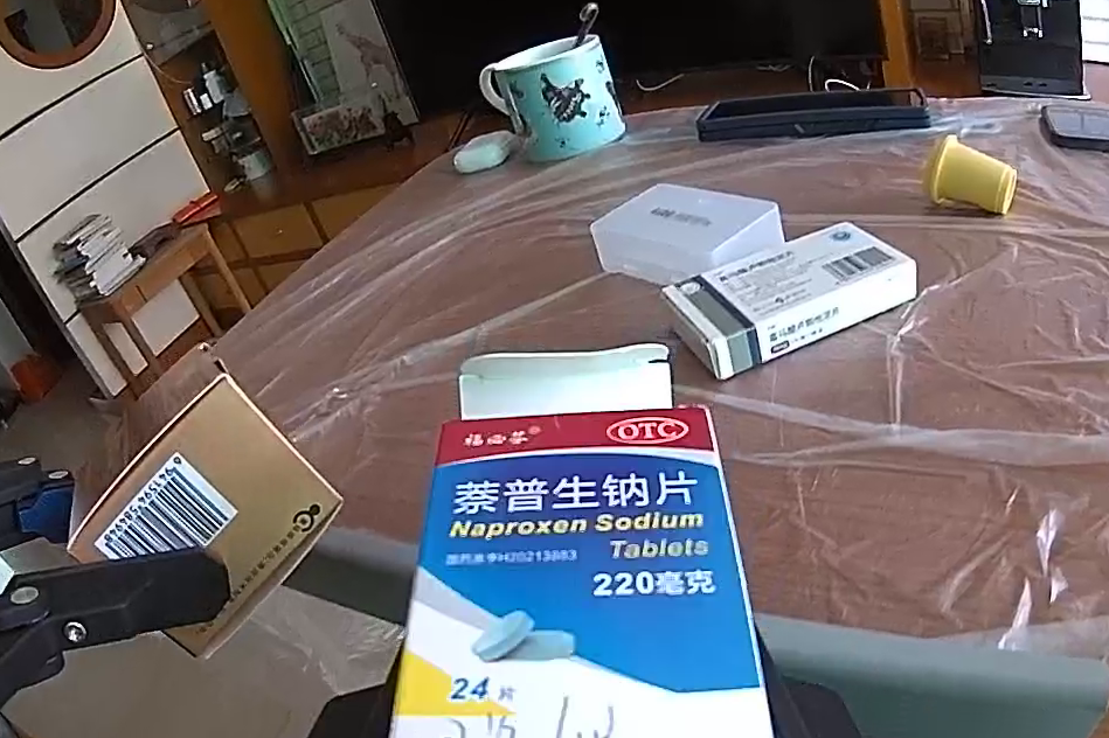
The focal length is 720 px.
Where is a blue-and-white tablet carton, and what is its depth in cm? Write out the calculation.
Pixel: (576, 668)
Edges: (399, 687), (759, 653)
Size in the image = √((759 - 399)² + (687 - 653)²) = 362 px
Real size ≈ 4.5 cm
Distance = focal length · real size / size in the image = 720 · 4.5 / 362 = 9.0 cm
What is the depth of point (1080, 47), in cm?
95.0
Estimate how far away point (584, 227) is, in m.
0.398
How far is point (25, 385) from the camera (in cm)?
297.4
